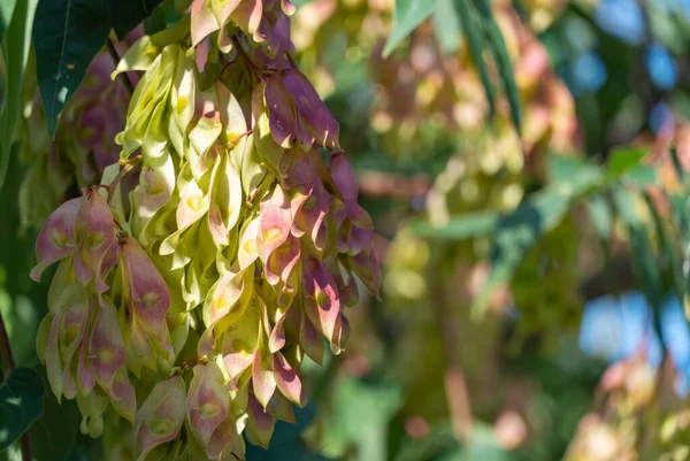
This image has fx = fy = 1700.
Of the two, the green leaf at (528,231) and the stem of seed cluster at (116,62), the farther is the green leaf.
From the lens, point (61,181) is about 64.1 centimeters away.
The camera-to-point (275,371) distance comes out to 54.6 centimeters.
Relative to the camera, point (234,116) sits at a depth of 56.3 centimeters.
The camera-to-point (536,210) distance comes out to 92.0 centimeters.
